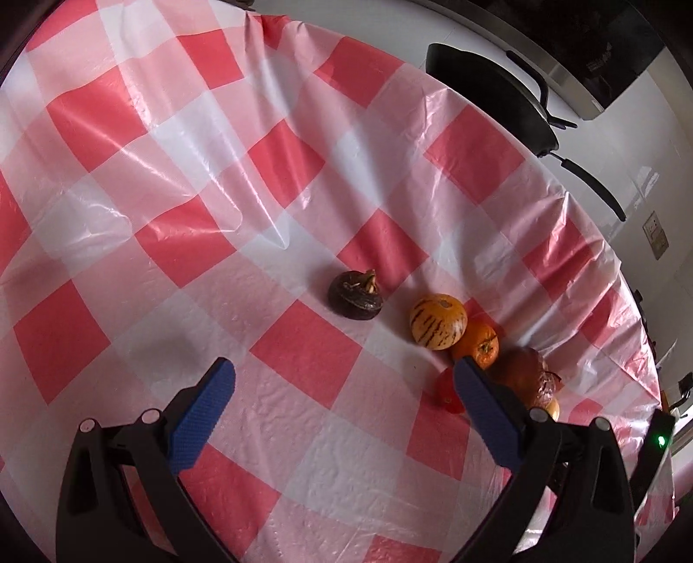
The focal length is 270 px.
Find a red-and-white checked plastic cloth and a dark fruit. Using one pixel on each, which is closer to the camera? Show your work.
Red-and-white checked plastic cloth: at (173, 195), depth ~ 13.9 cm
Dark fruit: at (355, 296), depth ~ 18.4 cm
Comparison: 13.9 < 18.4
Closer: red-and-white checked plastic cloth
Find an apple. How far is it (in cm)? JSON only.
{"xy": [524, 375], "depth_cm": 18.1}
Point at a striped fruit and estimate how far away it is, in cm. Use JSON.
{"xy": [438, 321], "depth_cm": 18.6}
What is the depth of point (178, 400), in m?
0.07
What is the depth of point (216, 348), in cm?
12.9
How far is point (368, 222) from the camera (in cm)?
20.6
